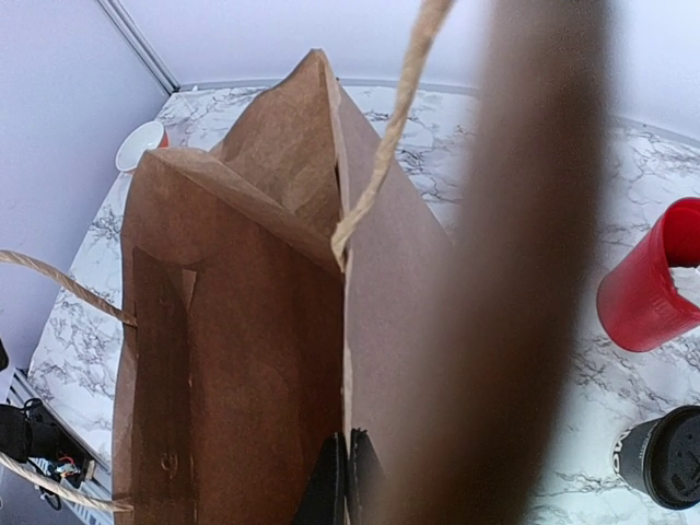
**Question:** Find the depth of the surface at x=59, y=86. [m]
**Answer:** 0.543 m

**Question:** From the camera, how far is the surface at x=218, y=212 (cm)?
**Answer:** 19.0 cm

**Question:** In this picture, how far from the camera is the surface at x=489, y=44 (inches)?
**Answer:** 18.3 in

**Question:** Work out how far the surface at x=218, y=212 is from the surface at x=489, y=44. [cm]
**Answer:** 49.1 cm

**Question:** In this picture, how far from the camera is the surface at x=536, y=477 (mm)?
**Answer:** 305 mm

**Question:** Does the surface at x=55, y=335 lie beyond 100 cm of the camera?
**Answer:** no

